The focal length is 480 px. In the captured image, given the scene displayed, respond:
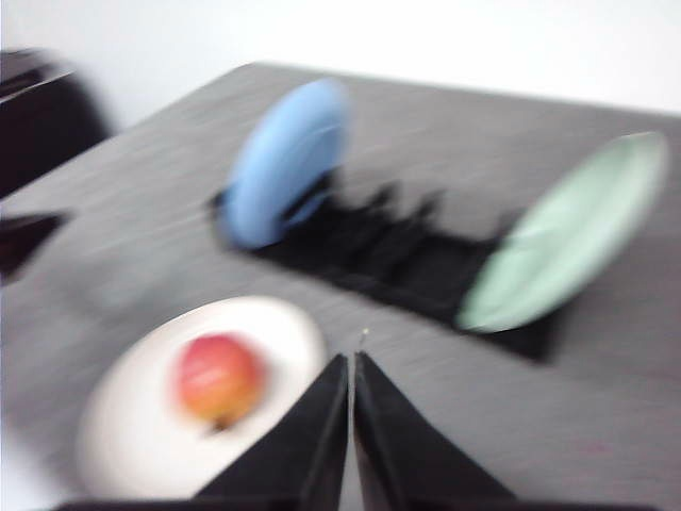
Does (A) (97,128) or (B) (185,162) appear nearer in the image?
(B) (185,162)

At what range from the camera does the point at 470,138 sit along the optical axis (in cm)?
72.2

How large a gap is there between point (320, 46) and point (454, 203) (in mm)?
539

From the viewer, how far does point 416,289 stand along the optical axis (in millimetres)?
510

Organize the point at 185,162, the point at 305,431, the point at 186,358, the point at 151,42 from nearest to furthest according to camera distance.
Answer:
the point at 305,431 < the point at 186,358 < the point at 185,162 < the point at 151,42

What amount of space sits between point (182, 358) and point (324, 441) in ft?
1.18

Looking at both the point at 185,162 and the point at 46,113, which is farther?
the point at 46,113

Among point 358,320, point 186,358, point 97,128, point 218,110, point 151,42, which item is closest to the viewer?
point 186,358

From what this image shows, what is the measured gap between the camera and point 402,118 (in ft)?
2.62

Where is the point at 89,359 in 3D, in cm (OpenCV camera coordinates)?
(-27.4, 11.1, 51.1)

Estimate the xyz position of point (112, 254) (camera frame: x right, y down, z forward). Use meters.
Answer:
(-0.315, 0.001, 0.642)

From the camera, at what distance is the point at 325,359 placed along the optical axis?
46.9 centimetres

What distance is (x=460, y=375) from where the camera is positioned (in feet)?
1.42

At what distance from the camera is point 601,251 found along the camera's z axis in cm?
32.2

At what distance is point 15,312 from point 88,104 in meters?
1.30

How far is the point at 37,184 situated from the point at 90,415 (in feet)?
1.75

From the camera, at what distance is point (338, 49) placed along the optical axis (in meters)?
0.95

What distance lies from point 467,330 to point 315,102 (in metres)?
0.27

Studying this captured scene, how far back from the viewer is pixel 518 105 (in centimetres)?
76.9

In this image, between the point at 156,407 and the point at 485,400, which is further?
the point at 156,407

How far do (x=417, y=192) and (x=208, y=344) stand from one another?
358mm

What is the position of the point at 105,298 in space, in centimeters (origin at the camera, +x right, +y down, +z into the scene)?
(-29.2, 5.3, 58.0)

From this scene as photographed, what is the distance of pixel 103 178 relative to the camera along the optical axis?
2.630ft
